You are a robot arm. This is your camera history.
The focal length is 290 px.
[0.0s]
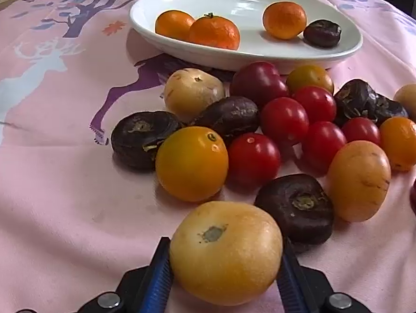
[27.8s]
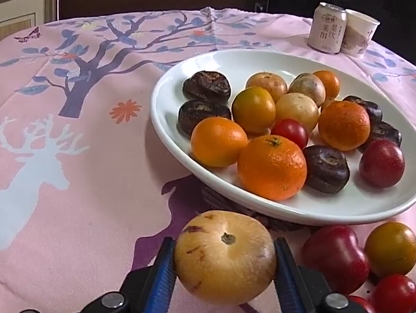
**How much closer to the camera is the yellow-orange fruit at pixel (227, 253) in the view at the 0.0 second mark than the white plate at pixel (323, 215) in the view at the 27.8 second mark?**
6 centimetres

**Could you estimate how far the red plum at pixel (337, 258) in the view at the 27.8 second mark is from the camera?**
about 14 centimetres

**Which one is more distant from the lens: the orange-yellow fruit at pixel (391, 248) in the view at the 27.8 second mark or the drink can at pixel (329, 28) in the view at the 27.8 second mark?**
the drink can

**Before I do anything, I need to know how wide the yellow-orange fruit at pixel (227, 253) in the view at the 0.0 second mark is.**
about 4 centimetres

